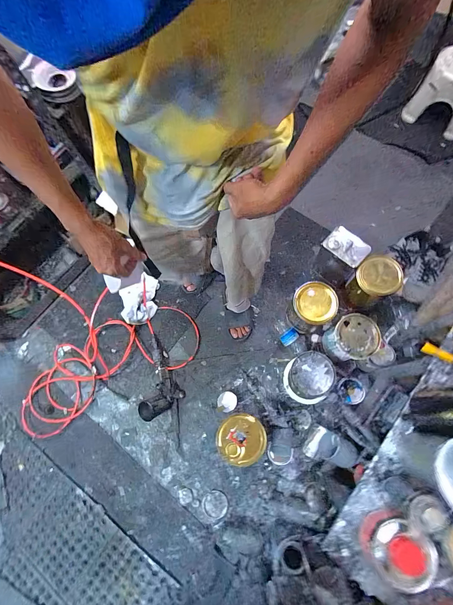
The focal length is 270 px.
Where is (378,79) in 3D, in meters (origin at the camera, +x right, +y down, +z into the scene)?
(0.176, -0.253, 0.335)

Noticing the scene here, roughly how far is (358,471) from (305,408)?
0.30m

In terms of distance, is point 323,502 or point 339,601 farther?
point 323,502

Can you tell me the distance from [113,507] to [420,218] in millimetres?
1811

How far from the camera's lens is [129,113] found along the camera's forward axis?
0.36 m

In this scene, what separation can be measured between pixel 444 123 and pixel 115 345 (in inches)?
75.95

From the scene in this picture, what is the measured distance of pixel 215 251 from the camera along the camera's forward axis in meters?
0.80

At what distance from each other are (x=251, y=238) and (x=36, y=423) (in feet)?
3.79

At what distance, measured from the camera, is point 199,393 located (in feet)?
3.61

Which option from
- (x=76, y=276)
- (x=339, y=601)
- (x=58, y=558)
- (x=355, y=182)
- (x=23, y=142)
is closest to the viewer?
(x=23, y=142)

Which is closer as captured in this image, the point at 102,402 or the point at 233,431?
the point at 233,431

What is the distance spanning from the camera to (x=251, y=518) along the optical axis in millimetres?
913

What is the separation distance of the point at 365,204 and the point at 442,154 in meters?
0.44

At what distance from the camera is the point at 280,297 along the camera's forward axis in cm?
119.9

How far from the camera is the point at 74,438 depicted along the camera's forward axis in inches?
42.30

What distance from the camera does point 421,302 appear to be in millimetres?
1049

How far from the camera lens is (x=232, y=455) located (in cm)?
83.9

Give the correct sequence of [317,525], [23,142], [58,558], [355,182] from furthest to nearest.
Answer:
[355,182], [58,558], [317,525], [23,142]

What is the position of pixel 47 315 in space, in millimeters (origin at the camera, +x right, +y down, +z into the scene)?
(-816, 70, 1267)

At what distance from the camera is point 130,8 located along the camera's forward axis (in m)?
0.16

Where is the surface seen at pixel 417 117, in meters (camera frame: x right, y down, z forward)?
(0.998, -0.946, 1.490)

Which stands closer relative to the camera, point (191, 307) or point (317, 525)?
point (317, 525)

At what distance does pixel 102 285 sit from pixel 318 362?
3.335 ft
